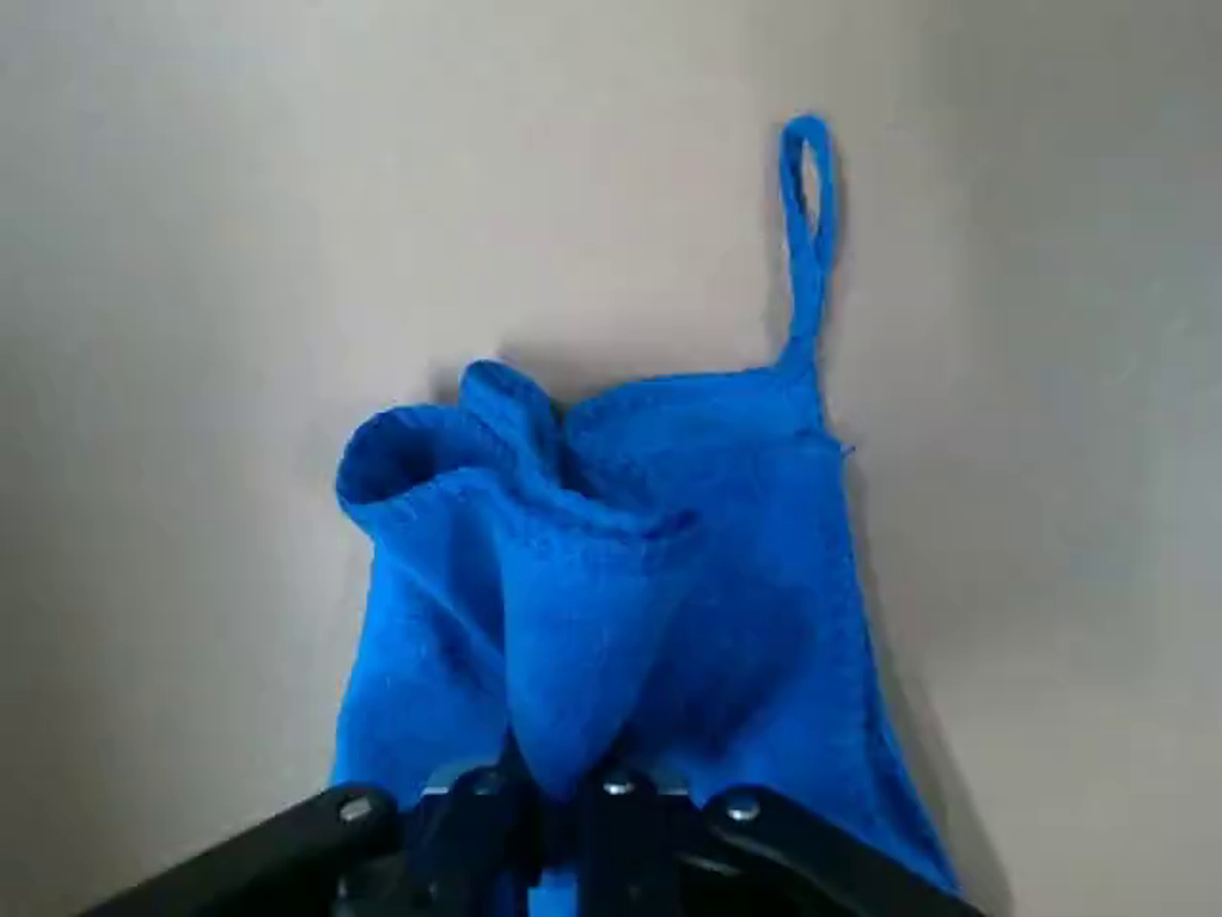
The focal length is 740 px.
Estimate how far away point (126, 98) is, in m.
0.160
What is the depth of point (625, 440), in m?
0.145
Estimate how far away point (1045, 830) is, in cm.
14.7
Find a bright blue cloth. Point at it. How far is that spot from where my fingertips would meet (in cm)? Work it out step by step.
Where the fingertips would meet: pixel (573, 721), depth ~ 15.6 cm
Bright blue cloth: pixel (625, 568), depth ~ 13.1 cm
Forward = object depth - fingertip depth = 13.1 - 15.6 = -2.5 cm
Right of the fingertips ~ 1.1 cm
Down from the fingertips ~ -3.6 cm
Straight-line distance = sqrt(forward**2 + right**2 + down**2) = sqrt((-2.5)**2 + 1.1**2 + (-3.6)**2) = 4.5 cm
